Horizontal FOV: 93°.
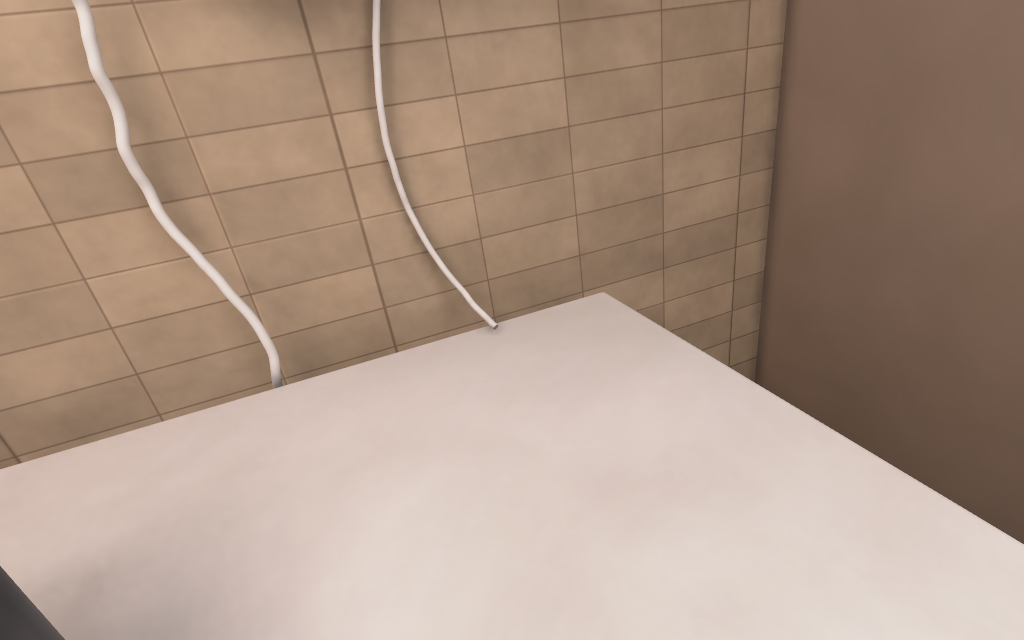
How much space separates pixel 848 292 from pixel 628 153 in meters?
0.591

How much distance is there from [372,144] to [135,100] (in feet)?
1.124

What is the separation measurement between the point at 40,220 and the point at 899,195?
1.480 m

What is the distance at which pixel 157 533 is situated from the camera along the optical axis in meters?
0.577

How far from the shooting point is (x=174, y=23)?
715mm

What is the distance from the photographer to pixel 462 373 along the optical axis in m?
0.807

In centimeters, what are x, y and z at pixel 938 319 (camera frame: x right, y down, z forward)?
(82.2, -0.1, 94.7)

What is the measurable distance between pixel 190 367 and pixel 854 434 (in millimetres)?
1462

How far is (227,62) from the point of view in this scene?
753mm

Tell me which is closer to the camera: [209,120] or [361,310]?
[209,120]

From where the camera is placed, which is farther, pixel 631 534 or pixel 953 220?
pixel 953 220

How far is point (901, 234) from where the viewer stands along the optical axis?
96.7 cm

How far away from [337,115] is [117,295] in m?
0.470

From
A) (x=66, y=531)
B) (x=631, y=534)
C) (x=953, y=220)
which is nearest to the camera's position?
(x=631, y=534)

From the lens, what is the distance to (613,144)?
3.380 feet

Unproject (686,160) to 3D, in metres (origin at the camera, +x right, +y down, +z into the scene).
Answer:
(0.394, -0.360, 1.108)

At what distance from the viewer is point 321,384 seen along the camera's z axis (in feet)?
2.756

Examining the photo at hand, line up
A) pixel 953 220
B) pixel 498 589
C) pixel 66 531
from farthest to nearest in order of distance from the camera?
1. pixel 953 220
2. pixel 66 531
3. pixel 498 589

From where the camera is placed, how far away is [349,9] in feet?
2.571

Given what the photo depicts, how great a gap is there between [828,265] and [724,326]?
0.293 m

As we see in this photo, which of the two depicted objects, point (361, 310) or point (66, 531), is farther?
point (361, 310)

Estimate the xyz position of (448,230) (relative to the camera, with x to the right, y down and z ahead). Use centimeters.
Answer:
(-12.6, -17.7, 97.1)

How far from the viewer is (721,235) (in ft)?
4.011
